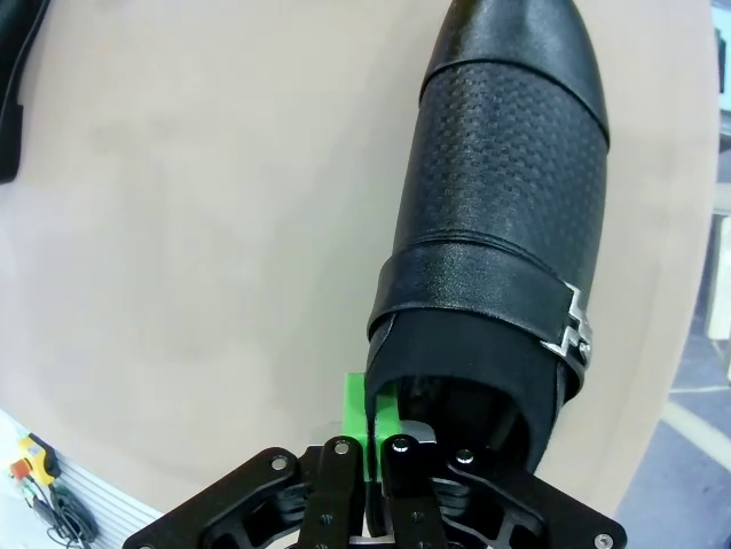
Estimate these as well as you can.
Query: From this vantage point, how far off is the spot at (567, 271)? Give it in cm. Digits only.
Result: 11.9
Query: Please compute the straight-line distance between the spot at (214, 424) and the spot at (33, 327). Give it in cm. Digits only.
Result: 23.4
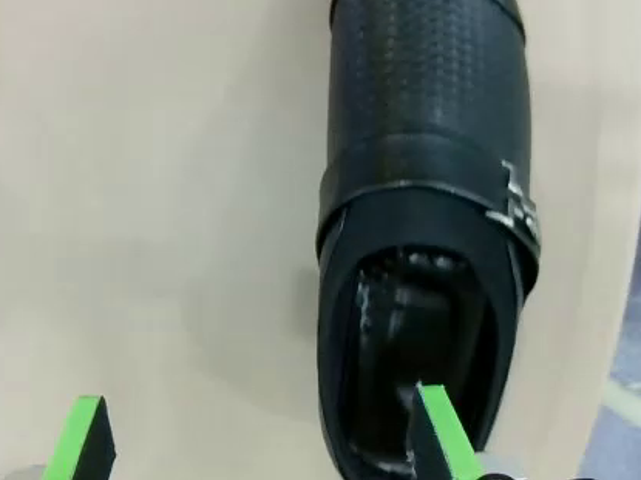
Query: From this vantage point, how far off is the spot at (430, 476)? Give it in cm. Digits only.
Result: 12.7
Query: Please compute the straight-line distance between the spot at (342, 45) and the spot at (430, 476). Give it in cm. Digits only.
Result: 15.7
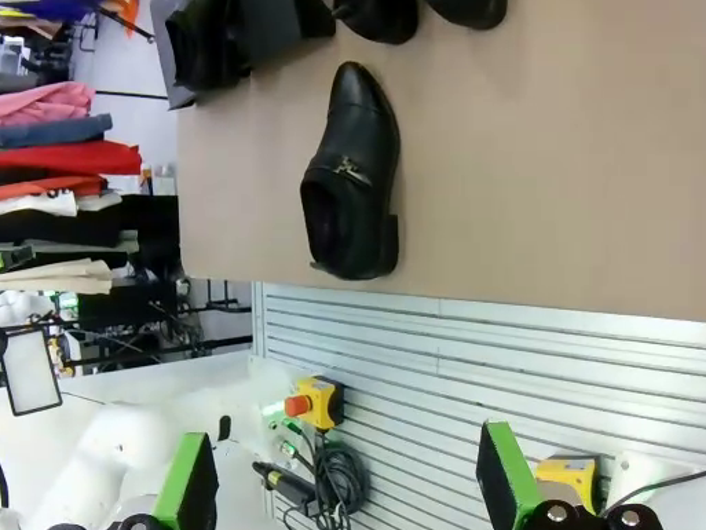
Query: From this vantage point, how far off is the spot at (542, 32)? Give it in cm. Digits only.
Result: 43.9
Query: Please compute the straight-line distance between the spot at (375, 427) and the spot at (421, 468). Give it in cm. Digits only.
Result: 11.6
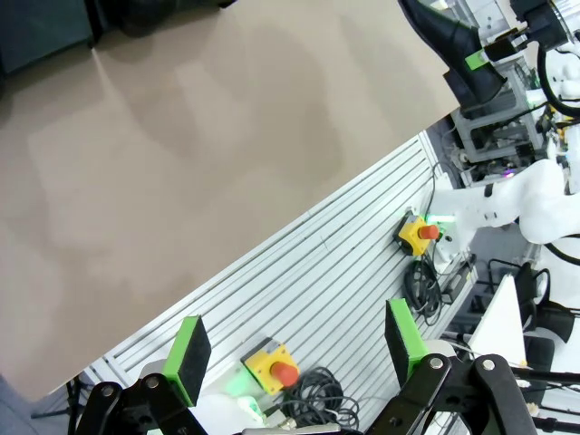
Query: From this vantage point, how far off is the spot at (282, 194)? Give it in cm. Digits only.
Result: 49.5
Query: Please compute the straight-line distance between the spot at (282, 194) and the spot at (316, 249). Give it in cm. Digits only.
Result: 23.1
